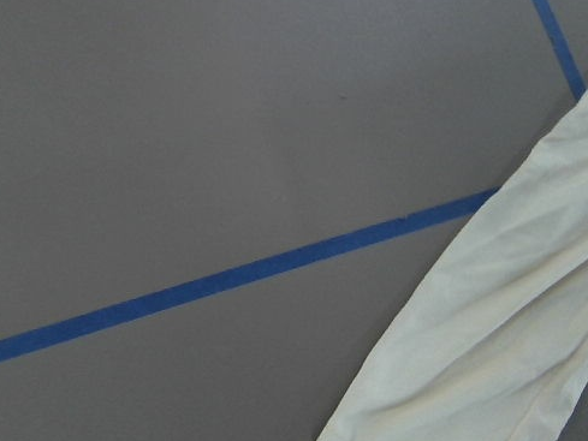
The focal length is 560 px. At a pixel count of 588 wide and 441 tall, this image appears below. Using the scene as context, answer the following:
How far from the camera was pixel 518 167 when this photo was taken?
1.070 feet

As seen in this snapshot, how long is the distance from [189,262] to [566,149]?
0.731 ft

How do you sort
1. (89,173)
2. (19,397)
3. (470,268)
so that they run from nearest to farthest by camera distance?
(19,397) → (89,173) → (470,268)

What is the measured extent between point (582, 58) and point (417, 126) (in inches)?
4.65

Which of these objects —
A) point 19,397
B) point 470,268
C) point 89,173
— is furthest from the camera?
point 470,268

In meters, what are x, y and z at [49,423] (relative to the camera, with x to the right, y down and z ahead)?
(-0.114, 0.095, 0.259)

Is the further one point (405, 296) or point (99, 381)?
point (405, 296)

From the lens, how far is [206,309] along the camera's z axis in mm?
281

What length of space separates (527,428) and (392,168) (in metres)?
0.148

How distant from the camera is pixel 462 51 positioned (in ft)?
1.094

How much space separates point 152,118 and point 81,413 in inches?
5.97

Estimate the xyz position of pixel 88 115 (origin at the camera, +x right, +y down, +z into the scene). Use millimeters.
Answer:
(-109, -55, 288)

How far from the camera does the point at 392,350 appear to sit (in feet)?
0.948

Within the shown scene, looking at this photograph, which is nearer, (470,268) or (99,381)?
(99,381)

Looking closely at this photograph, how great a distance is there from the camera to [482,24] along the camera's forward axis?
1.113ft

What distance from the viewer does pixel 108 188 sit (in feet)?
0.930

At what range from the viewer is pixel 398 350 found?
0.290 m

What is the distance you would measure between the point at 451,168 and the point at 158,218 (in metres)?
0.164

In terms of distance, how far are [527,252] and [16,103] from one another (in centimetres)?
28.4

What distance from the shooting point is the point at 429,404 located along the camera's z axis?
28.7 cm

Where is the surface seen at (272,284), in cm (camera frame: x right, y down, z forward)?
(-1.1, 3.3, 28.9)

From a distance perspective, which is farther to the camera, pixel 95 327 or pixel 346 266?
pixel 346 266

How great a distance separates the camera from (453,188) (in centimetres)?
31.6
